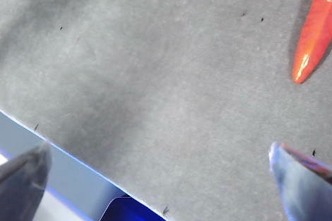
Question: Relative to my gripper, is the carrot @ x=328, y=9 on the left or the right?
A) left B) right
Answer: B) right

Question: Quick check: fingertips to the carrot @ x=328, y=9, along the approach axis, how far?
A) 221 millimetres B) 140 millimetres C) 56 millimetres D) 89 millimetres
Answer: A) 221 millimetres

Question: how far is the carrot @ x=328, y=9 off the gripper line vertically in the hand cam
A) 31 millimetres up B) 31 millimetres down
Answer: A) 31 millimetres up

